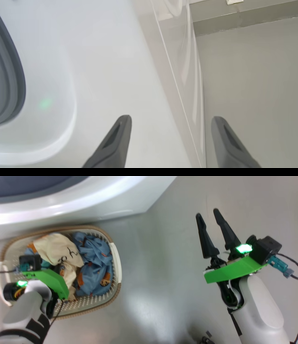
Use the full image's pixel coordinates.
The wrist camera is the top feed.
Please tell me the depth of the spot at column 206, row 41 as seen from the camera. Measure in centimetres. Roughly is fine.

87 cm

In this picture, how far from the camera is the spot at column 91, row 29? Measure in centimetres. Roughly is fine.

16 cm

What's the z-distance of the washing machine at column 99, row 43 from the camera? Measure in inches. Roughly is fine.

6 in

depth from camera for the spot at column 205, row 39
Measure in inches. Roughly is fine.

35 in

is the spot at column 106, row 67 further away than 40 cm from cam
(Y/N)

N

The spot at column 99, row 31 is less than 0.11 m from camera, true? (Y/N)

N

